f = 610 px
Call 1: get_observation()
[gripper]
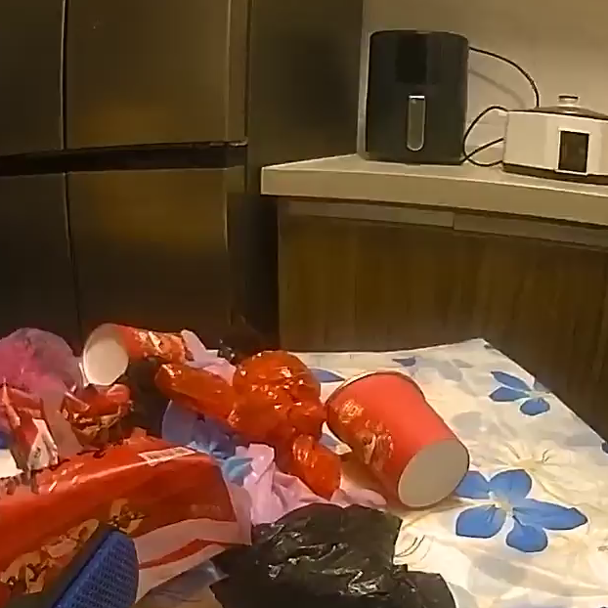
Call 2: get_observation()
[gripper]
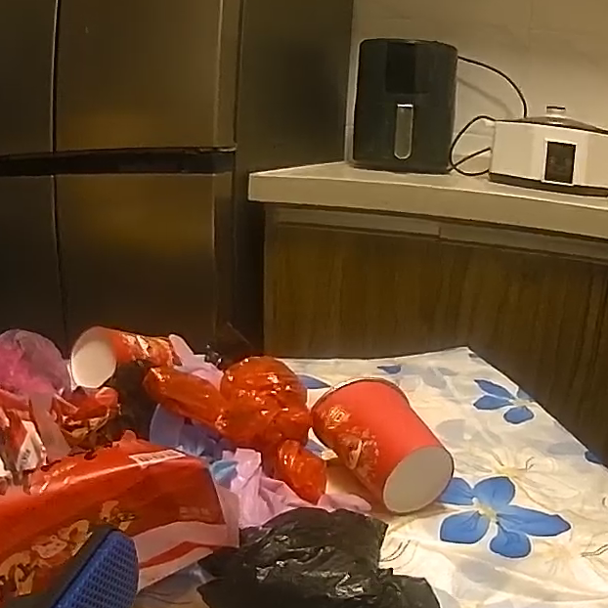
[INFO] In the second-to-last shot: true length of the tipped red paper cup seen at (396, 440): 0.100 meters.
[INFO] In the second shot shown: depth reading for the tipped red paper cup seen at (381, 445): 0.371 meters.
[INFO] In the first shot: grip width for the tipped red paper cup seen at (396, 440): 0.060 meters.
